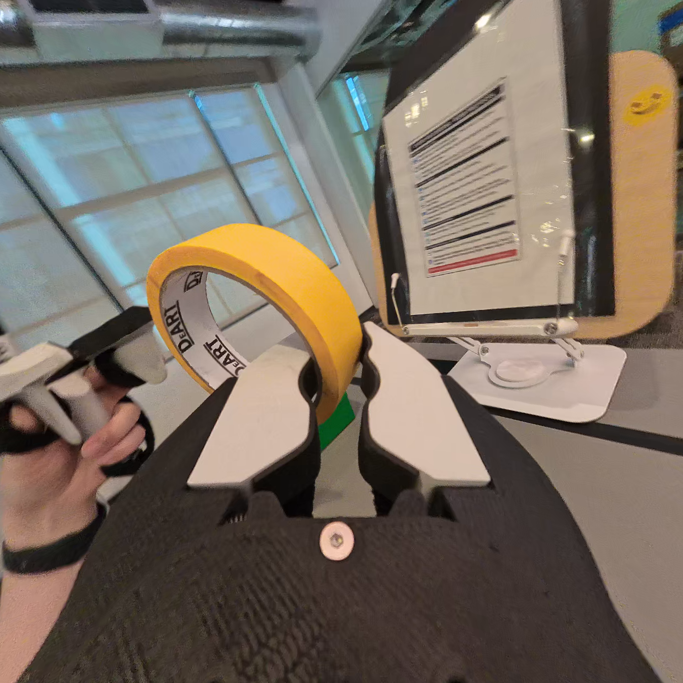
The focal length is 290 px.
Query: Say the depth of point (157, 4).
Options: 8.5m | 1.9m | 4.0m
Result: 1.9m
Query: What's the range from the camera to point (56, 455)? I need it in m. A rough figure will do.
Result: 0.2m.
Query: Is point (304, 237) less than 2m away from where the picture was taken?
Options: No | Yes
Result: No
Query: hey which is further back, point (110, 195) or point (587, 6)
Options: point (587, 6) | point (110, 195)
Result: point (110, 195)
Query: Need depth of point (260, 30) from the camera.
Options: 2.3m | 0.7m | 1.3m | 0.4m
Result: 2.3m
